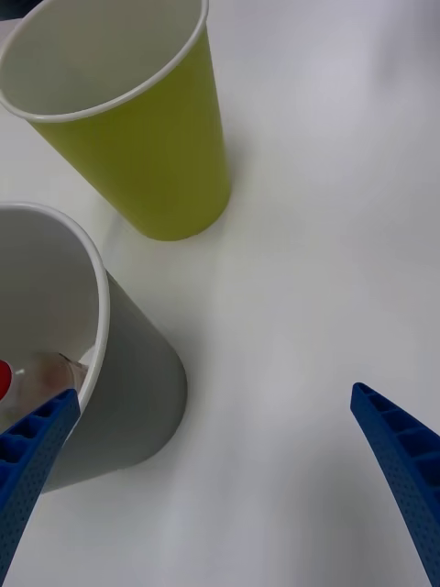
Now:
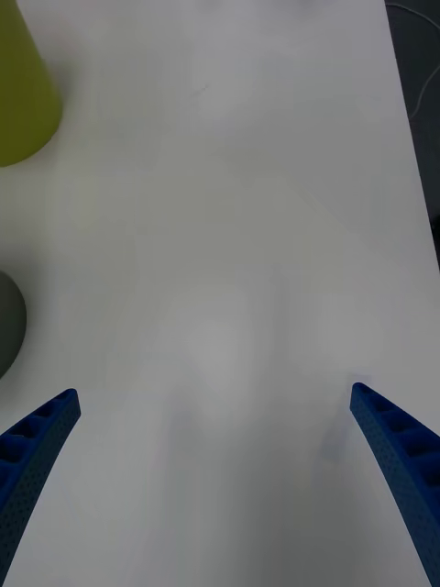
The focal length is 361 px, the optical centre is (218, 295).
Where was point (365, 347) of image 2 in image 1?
out of view
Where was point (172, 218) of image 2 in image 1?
[335, 312]
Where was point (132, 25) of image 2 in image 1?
[301, 110]
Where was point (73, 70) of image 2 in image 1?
[243, 151]
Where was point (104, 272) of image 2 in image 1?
[264, 358]
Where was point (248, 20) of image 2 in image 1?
[423, 109]
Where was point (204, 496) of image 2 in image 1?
out of view
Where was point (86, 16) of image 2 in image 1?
[257, 100]
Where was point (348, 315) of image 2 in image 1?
out of view
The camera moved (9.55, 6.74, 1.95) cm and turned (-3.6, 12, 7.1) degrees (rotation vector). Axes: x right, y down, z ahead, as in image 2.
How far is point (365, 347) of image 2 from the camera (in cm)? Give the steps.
In image 1: out of view, so can't triangulate
Depth by eye ~ 34.7 cm
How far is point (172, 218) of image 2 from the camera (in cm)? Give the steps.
In image 1: (335, 312)
Lens distortion: small
Corrected for the turn = (335, 312) rotated by (3.6, -12, -7.1) degrees = (256, 280)
Disparity in x = 256 - 172 = 84 px
Pixels from centre = 256 - 218 = 38 px
Depth = (focal length * move right - pixels from centre * move ahead) / disparity = (361 * 9.55 - 38 * 1.95) / 84 = (3447.55 - 74.1) / 84 = 3373.45 / 84 = 40.2 cm
